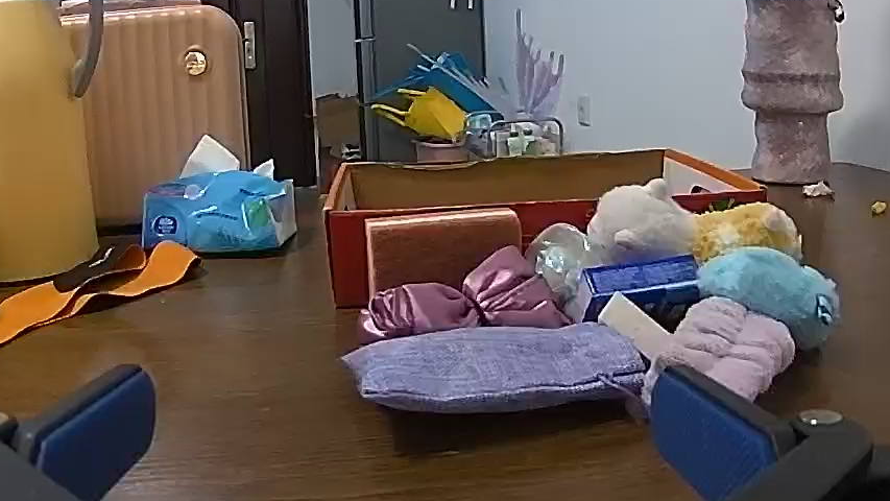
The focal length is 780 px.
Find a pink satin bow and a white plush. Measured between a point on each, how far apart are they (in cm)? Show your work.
Pink satin bow: pixel (466, 302), depth ≈ 44.5 cm
White plush: pixel (640, 209), depth ≈ 46.6 cm
Offset across the image ≈ 12.1 cm
Depth offset = 46.6 − 44.5 = 2.1 cm
Straight-line distance = √(offset across the image² + depth offset²) = √(12.1² + 2.1²) = 12.3 cm
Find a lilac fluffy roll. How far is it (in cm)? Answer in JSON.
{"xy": [737, 340], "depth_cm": 36.5}
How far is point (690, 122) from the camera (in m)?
1.632
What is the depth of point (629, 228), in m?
0.462
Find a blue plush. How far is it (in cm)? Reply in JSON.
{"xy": [768, 281], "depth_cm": 39.0}
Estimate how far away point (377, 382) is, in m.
0.338
